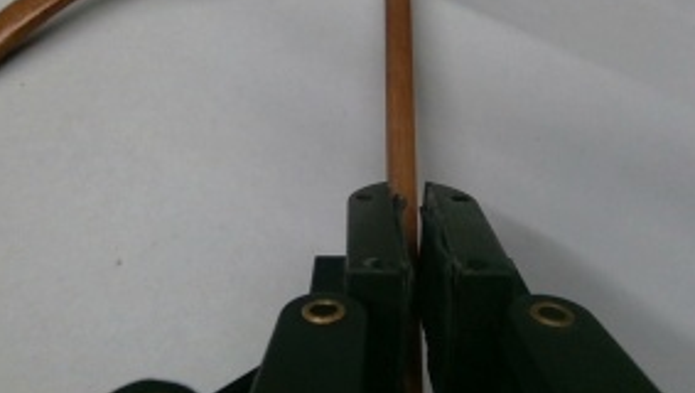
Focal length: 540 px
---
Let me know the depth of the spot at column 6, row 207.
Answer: 14.0 centimeters
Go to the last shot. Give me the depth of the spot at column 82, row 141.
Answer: 14.4 centimeters
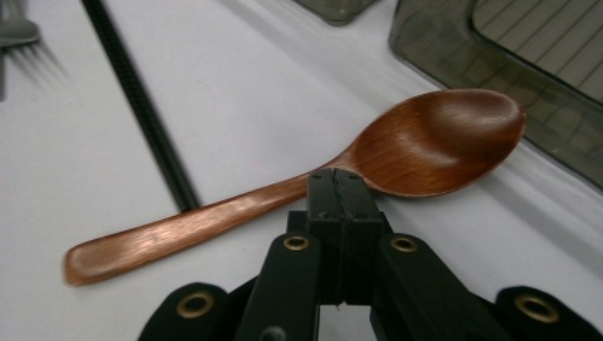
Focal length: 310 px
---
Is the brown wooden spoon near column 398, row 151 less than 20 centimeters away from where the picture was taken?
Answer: yes
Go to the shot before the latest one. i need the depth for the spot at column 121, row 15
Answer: 15.9 centimeters
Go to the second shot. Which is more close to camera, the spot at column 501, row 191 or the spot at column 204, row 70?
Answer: the spot at column 501, row 191
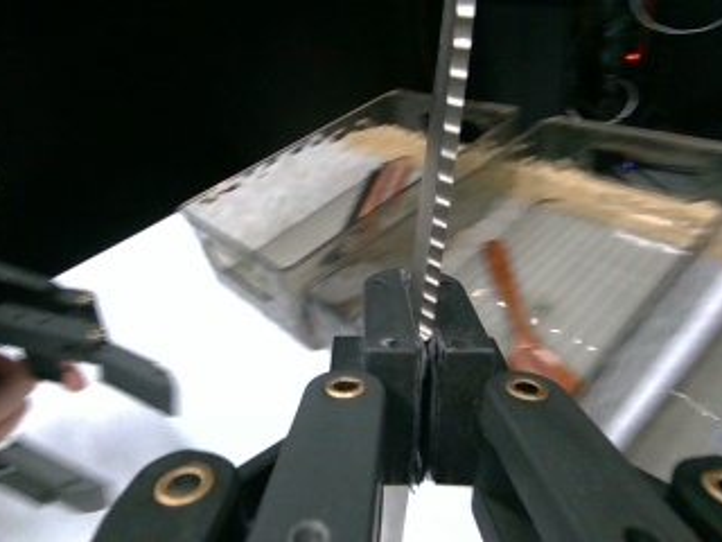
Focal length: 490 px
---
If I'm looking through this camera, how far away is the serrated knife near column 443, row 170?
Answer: 7.7 centimeters
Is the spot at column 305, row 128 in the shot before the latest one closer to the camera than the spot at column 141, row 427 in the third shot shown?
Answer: yes
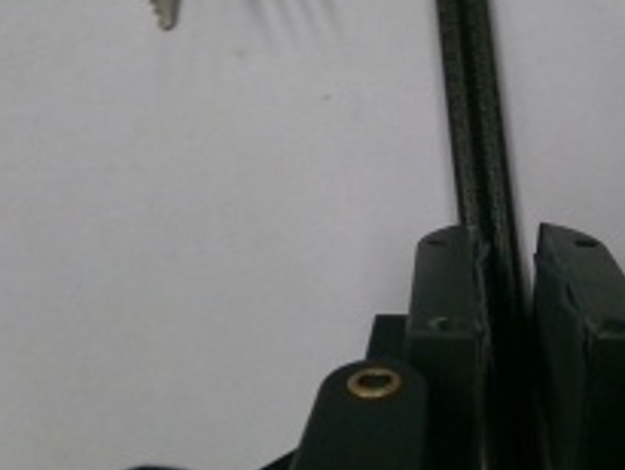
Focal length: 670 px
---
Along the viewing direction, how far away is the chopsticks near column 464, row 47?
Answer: 12.9 centimeters
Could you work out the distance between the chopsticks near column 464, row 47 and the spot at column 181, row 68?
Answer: 5.9 centimeters
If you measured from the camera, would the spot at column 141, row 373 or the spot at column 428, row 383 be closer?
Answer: the spot at column 428, row 383
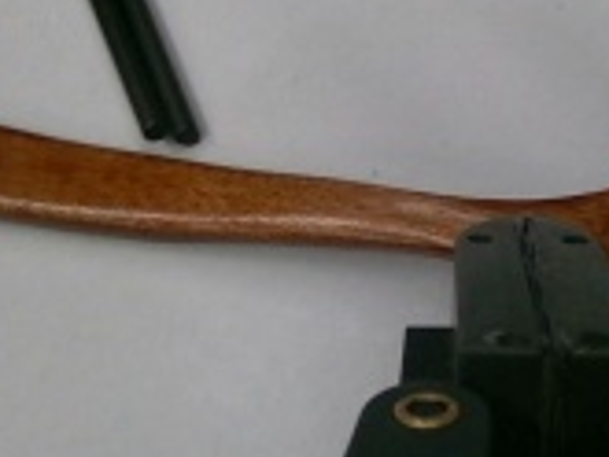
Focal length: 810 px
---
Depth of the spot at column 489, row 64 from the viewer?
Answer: 12.8 centimeters
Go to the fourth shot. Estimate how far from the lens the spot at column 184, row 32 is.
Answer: 14.7 centimeters
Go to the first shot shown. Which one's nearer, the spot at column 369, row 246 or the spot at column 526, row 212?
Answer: the spot at column 369, row 246
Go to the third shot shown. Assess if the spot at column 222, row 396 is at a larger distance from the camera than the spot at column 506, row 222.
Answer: no
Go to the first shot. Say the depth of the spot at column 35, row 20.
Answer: 15.4 centimeters
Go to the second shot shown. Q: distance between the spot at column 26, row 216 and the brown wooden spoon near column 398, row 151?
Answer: 16.1 centimeters
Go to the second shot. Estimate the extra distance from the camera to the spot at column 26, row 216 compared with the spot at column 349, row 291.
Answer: 6.1 centimeters
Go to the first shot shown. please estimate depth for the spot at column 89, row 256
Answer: 13.2 centimeters
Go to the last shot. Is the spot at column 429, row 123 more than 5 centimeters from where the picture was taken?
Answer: yes
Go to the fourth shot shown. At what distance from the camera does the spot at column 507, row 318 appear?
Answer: 9.0 centimeters
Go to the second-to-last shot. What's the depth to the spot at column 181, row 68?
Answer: 14.4 centimeters
